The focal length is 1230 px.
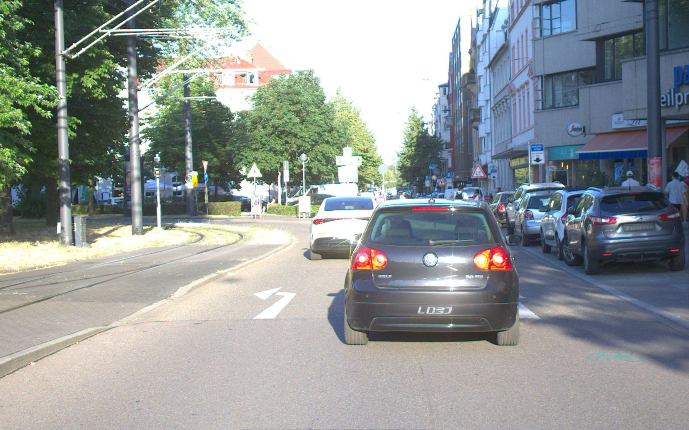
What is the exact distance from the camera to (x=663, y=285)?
19944 mm

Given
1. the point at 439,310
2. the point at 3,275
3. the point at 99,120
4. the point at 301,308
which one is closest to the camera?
the point at 439,310

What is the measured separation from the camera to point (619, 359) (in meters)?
11.4

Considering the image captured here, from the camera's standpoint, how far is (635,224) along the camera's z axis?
21826 millimetres

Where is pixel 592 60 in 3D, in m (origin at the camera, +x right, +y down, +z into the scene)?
(12.89, -7.73, 63.39)

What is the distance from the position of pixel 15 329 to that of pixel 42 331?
0.61m

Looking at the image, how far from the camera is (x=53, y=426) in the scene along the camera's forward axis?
8.32m

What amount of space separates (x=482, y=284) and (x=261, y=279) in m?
11.1

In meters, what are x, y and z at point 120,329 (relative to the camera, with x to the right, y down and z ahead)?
(-2.59, 1.37, 14.31)

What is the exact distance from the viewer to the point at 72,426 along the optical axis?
27.4 ft

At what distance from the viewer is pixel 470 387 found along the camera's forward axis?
9806 millimetres

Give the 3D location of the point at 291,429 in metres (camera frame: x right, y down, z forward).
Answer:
(-0.34, 1.45, 8.17)

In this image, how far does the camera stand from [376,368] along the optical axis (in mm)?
11015

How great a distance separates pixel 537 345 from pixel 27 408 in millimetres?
5456

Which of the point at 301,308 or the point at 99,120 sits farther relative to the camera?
the point at 99,120

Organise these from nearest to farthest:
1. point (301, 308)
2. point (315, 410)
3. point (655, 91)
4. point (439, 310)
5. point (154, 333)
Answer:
point (315, 410)
point (439, 310)
point (154, 333)
point (301, 308)
point (655, 91)

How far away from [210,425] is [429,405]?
1.70 m

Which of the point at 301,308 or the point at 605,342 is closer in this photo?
the point at 605,342

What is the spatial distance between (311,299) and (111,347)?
5.69 meters

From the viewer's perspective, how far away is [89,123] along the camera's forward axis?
38033mm

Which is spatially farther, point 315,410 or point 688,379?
point 688,379

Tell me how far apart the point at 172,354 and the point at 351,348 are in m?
1.76

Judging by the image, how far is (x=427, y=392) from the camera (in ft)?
31.7
